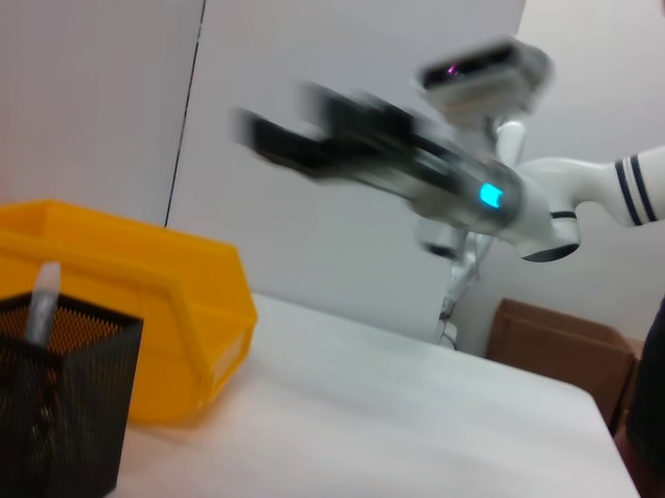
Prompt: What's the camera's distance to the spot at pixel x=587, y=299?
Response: 269.1 centimeters

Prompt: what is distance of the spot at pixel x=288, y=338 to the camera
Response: 72.2 centimeters

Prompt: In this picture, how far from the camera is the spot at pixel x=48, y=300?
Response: 37.4 centimeters

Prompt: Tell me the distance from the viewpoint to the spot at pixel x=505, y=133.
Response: 218.9 centimeters

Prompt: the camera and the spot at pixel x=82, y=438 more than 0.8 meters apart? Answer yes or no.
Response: no

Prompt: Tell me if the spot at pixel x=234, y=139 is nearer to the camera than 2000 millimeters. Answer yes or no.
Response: yes

